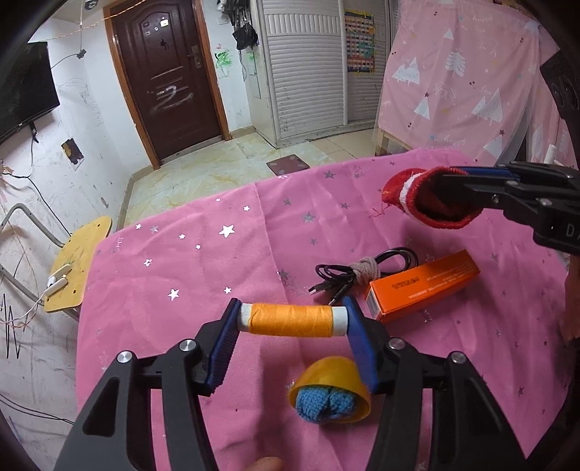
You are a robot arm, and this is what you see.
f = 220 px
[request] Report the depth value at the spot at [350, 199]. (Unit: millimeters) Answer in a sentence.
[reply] The spot at [350, 199] lies at roughly 211 millimeters from the camera.
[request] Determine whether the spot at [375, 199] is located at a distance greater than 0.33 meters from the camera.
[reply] Nope.
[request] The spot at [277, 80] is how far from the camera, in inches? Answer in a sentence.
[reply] Looking through the camera, the spot at [277, 80] is about 54 inches away.
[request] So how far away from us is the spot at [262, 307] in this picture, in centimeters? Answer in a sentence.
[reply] From the lens, the spot at [262, 307] is about 11 centimeters away.
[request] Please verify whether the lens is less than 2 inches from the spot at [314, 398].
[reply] Nope.
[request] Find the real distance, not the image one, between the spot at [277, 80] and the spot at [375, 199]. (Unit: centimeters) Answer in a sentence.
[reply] The distance of the spot at [277, 80] from the spot at [375, 199] is about 171 centimeters.
